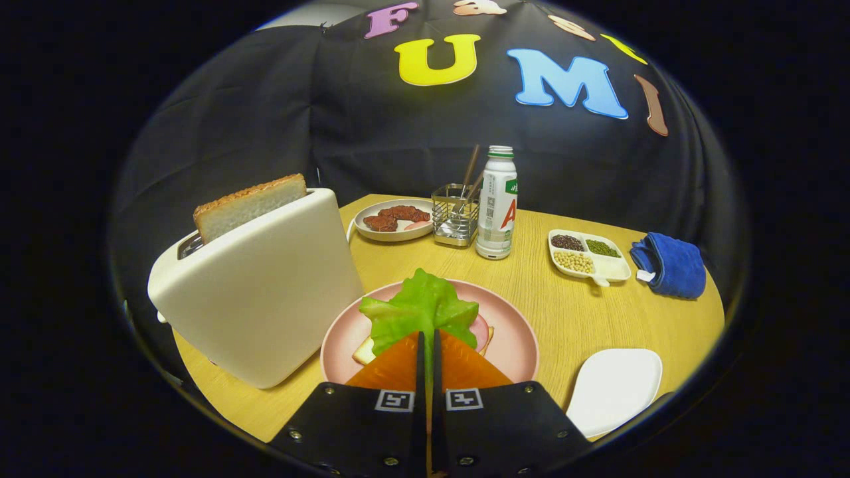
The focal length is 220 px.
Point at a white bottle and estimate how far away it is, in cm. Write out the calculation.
Location: (497, 206)
Edge pixels: (479, 201), (516, 204)
Size in the image = sqrt((516 - 479)^2 + (204 - 201)^2) = 37 px
Real size ≈ 5.6 cm
Depth = focal length * real size / size in the image = 220 * 5.6 / 37 = 33.3 cm
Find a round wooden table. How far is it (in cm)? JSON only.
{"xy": [570, 312], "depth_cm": 23.7}
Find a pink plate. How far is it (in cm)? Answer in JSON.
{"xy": [514, 332], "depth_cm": 19.9}
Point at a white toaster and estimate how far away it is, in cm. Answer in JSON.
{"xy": [265, 292], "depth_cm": 13.5}
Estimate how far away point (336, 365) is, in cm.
16.0
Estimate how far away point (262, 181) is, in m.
0.62
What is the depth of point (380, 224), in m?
0.46
